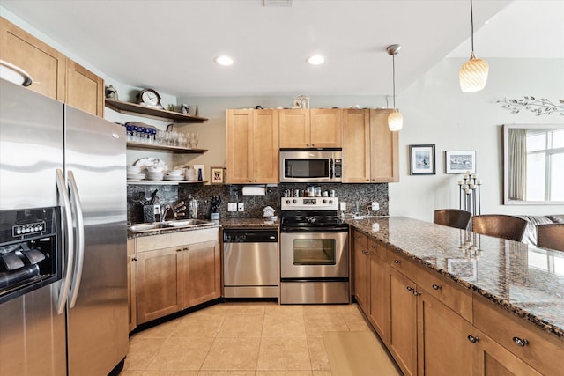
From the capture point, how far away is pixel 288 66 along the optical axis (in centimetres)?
251

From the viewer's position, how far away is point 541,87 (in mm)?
3424

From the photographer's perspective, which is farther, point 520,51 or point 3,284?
point 520,51

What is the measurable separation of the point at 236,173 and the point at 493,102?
3.67m

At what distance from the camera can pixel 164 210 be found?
10.3ft

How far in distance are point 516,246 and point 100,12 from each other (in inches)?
123

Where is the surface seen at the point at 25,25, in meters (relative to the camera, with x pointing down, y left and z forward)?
(-1.21, 1.90, 1.82)

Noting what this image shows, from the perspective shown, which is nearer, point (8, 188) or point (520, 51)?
point (8, 188)

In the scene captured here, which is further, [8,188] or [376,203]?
[376,203]

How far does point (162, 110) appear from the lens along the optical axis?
297cm

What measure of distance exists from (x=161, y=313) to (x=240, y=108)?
2576 millimetres

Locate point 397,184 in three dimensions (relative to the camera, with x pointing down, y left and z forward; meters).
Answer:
(-0.05, -1.59, 3.41)

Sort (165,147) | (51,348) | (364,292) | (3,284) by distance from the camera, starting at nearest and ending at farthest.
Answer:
1. (3,284)
2. (51,348)
3. (364,292)
4. (165,147)

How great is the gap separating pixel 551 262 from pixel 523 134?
3145mm

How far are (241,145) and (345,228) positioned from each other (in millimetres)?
1616

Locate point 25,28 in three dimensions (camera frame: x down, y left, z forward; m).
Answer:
(-1.19, 1.91, 1.83)

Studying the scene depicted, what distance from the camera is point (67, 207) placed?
123 centimetres

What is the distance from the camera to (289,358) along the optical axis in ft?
6.24

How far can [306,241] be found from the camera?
282 cm

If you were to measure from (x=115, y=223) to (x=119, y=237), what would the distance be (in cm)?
11

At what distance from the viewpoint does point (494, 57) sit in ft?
11.2

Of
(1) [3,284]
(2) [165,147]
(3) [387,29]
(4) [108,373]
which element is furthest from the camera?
(2) [165,147]

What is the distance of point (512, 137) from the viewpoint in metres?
3.38
